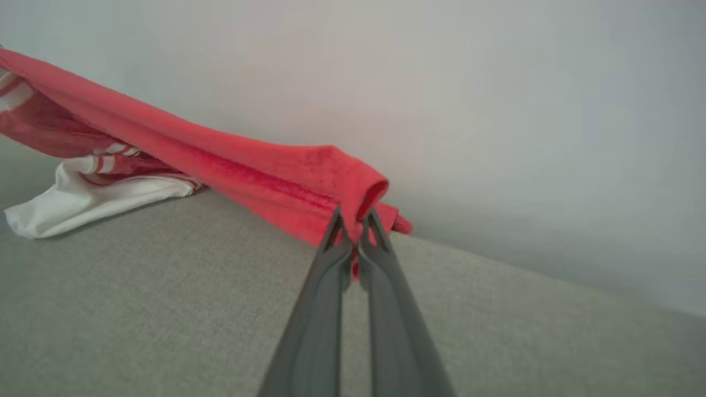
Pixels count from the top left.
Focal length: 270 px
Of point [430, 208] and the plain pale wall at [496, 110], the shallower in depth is the plain pale wall at [496, 110].
